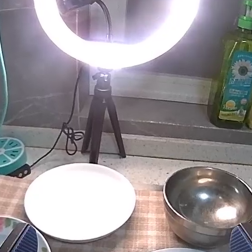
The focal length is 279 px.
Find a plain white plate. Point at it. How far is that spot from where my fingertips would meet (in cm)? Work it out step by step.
Where the fingertips would meet: at (133, 221), depth ≈ 13.1 cm
Plain white plate: at (80, 201), depth ≈ 46.4 cm
Forward = object depth − fingertip depth = 46.4 − 13.1 = 33.3 cm
Right of the fingertips ≈ -9.1 cm
Down from the fingertips ≈ 5.5 cm
Distance = √(forward² + right² + down²) = √(33.3² + (-9.1)² + 5.5²) = 35.0 cm
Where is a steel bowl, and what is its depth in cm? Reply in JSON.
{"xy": [209, 205], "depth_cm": 43.1}
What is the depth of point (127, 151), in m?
0.631
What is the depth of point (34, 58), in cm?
53.4
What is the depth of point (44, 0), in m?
0.358
